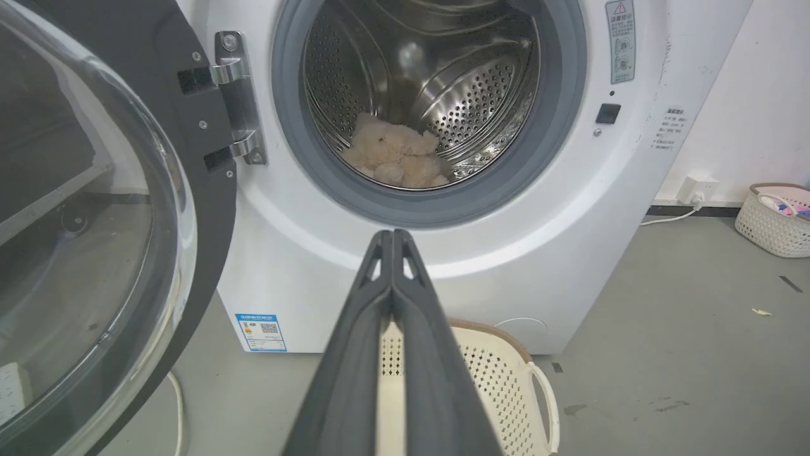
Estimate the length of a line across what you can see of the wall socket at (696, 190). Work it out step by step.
True span ≈ 11.4 cm
Edge pixels: (689, 204), (706, 173)
Span in pixels = √((706 − 689)² + (204 − 173)²) = 35 px
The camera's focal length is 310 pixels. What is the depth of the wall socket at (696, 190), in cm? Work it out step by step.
Depth = focal length × true span ÷ span in pixels = 310 × 11.4 ÷ 35 = 101.0 cm
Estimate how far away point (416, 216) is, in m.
0.430
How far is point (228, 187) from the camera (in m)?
0.327
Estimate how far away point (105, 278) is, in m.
0.254
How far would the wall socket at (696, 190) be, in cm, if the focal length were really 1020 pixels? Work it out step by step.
Depth = focal length × true span ÷ span in pixels = 1020 × 11.4 ÷ 35 = 332.2 cm
